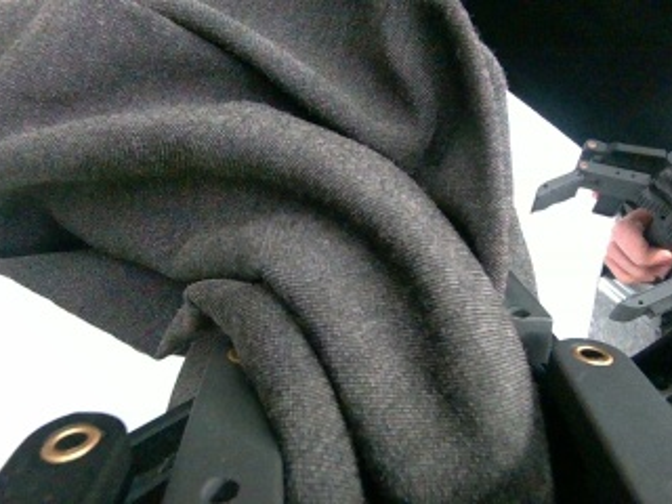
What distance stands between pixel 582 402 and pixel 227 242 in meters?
0.06

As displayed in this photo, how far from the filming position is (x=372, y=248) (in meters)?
0.07

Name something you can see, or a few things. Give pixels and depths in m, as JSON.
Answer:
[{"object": "grey cloth", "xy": [271, 211], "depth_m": 0.080}]

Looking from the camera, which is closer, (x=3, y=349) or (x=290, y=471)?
(x=290, y=471)

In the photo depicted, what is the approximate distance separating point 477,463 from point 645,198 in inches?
12.81

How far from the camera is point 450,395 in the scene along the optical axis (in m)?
0.06

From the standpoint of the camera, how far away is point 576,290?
42.2cm

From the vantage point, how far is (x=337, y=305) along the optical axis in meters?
0.07

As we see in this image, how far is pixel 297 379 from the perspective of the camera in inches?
2.56

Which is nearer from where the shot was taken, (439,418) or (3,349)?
(439,418)

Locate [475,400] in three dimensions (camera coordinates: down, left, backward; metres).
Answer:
(0.020, -0.019, -0.062)

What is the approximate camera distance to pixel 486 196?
0.08m

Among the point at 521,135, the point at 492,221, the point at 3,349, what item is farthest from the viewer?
the point at 521,135

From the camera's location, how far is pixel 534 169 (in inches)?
18.56

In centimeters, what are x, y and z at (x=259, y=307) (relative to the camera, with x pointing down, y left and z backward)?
(0.9, 1.2, -7.2)

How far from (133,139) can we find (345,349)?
0.178ft

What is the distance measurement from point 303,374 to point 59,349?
0.786ft

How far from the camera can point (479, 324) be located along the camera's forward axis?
2.56 inches
